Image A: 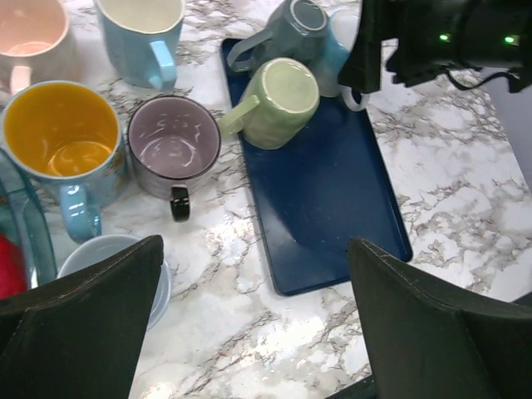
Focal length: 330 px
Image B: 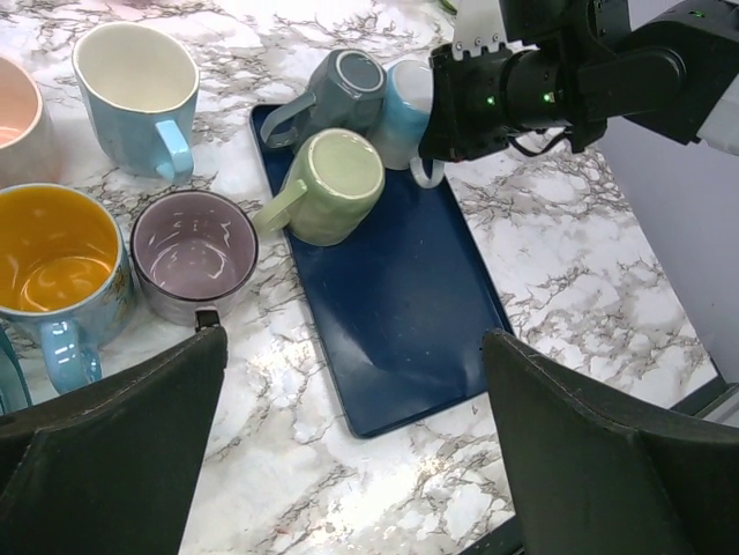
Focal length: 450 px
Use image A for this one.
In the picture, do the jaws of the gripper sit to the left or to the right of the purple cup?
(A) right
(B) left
A
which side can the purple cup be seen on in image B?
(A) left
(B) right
A
